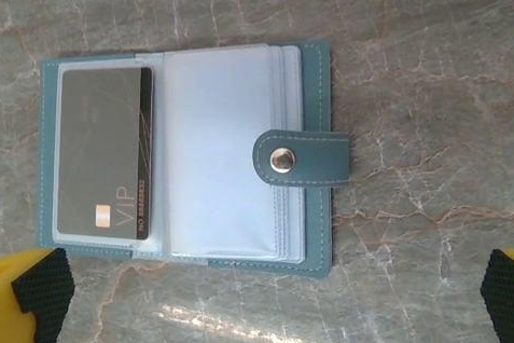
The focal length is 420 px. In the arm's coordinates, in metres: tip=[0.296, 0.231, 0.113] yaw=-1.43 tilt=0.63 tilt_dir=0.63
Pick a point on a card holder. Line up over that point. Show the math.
Card holder: pixel (308, 86)
Going straight down, the gripper lands at: (348, 210)
Gap right in the image ≈ -0.016 m
Gap up in the image ≈ 0.054 m
Image right, in the arm's axes = (cos(yaw), sin(yaw)) = (cos(-1.43), sin(-1.43)) = (0.140, -0.990)
Image up, in the arm's axes = (-sin(yaw), cos(yaw)) = (0.990, 0.140)
Move = gap right × image right + gap up × image up = -0.016 × (0.140, -0.990) + 0.054 × (0.990, 0.140) = (0.051, 0.023) m
New position = tip + move = (0.296, 0.231) + (0.051, 0.023) = (0.347, 0.254) m
Length of the move = √(0.051² + 0.023²) = 0.056 m
Already lined up (within 0.02 m)? 0.056 ≥ 0.02, so no
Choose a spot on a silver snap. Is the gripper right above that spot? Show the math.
Silver snap: pixel (279, 162)
Going straight down, the gripper lands at: (348, 210)
Gap right in the image ≈ -0.021 m
Gap up in the image ≈ 0.021 m
Image right, in the arm's axes = (cos(yaw), sin(yaw)) = (cos(-1.43), sin(-1.43)) = (0.140, -0.990)
Image up, in the arm's axes = (-sin(yaw), cos(yaw)) = (0.990, 0.140)
Move = gap right × image right + gap up × image up = -0.021 × (0.140, -0.990) + 0.021 × (0.990, 0.140) = (0.018, 0.024) m
New position = tip + move = (0.296, 0.231) + (0.018, 0.024) = (0.314, 0.255) m
Length of the move = √(0.018² + 0.024²) = 0.030 m
Lined up (within 0.02 m)? 0.030 ≥ 0.02, so no
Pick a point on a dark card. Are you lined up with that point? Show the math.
Dark card: pixel (105, 151)
Going straight down, the gripper lands at: (348, 210)
Gap right in the image ≈ -0.122 m
Gap up in the image ≈ 0.025 m
Image right, in the arm's axes = (cos(yaw), sin(yaw)) = (cos(-1.43), sin(-1.43)) = (0.140, -0.990)
Image up, in the arm's axes = (-sin(yaw), cos(yaw)) = (0.990, 0.140)
Move = gap right × image right + gap up × image up = -0.122 × (0.140, -0.990) + 0.025 × (0.990, 0.140) = (0.008, 0.124) m
New position = tip + move = (0.296, 0.231) + (0.008, 0.124) = (0.304, 0.355) m
Length of the move = √(0.008² + 0.124²) = 0.124 m
Lined up (within 0.02 m)? 0.124 ≥ 0.02, so no
